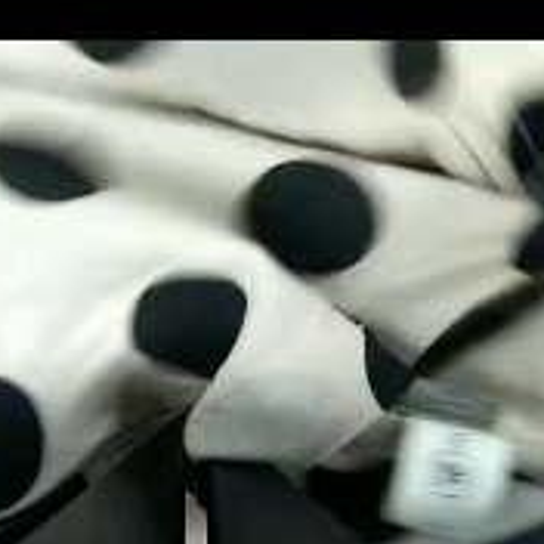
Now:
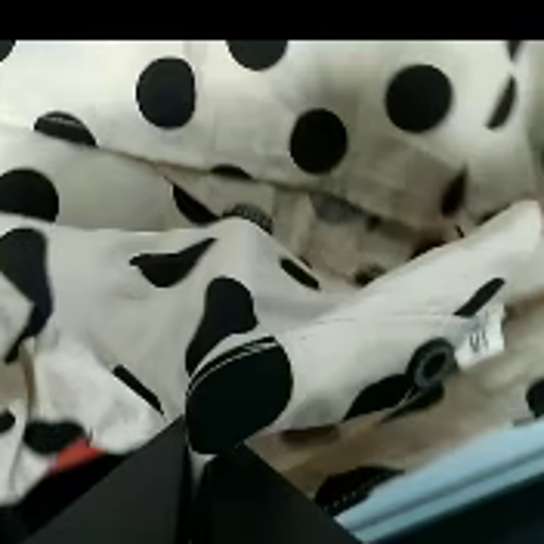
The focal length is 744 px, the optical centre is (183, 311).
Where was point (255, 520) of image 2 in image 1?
on the gripper
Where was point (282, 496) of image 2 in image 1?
on the gripper
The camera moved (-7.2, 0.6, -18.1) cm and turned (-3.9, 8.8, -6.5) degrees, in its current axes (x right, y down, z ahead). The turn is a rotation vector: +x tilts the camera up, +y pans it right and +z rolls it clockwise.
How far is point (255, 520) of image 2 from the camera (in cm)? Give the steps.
In image 1: it moves with the camera, so can't triangulate
Depth ≈ 11.4 cm
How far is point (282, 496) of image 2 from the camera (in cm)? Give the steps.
In image 1: it moves with the camera, so can't triangulate
Depth ≈ 12.2 cm
